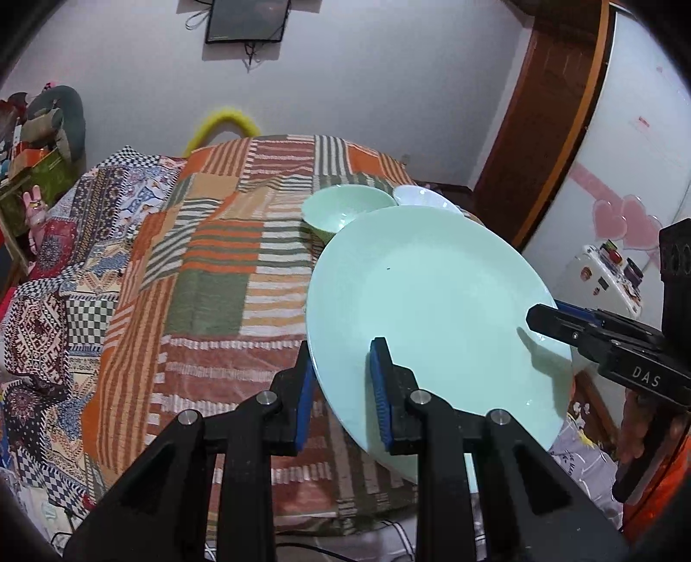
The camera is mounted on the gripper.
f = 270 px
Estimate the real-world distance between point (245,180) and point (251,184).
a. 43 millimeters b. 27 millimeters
a
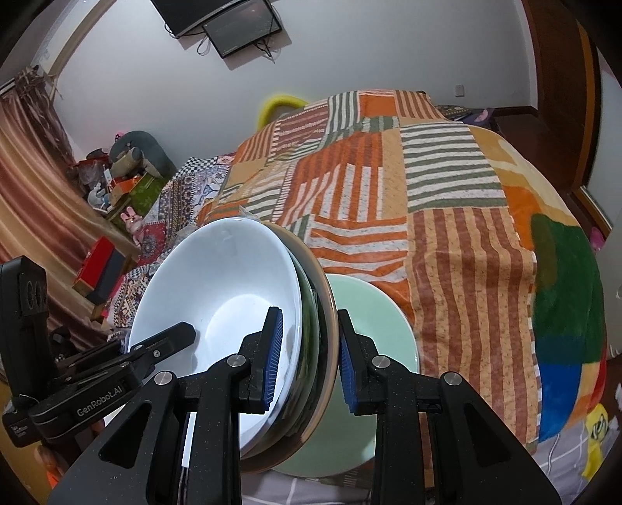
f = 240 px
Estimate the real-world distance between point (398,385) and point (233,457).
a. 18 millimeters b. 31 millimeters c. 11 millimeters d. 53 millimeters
d
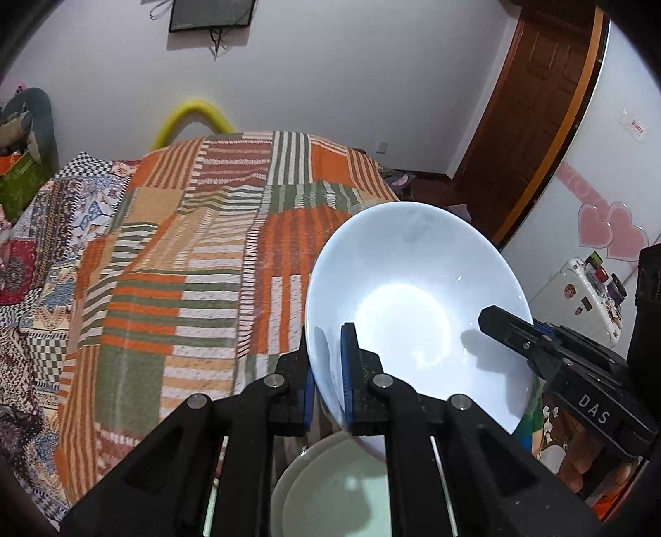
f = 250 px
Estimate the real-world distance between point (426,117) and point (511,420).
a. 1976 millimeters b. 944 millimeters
a
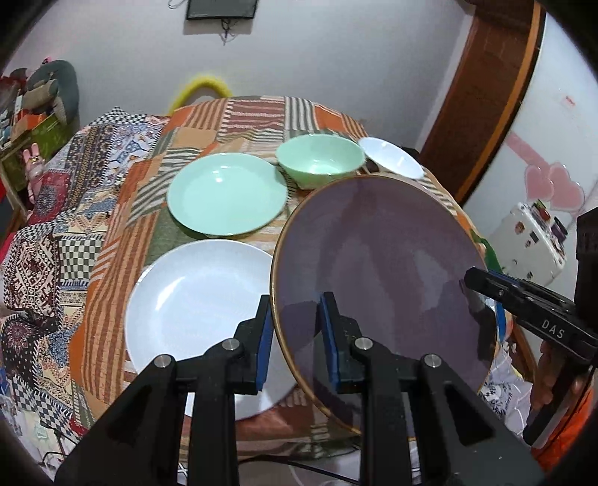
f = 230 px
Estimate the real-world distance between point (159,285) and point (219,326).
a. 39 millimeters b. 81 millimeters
b
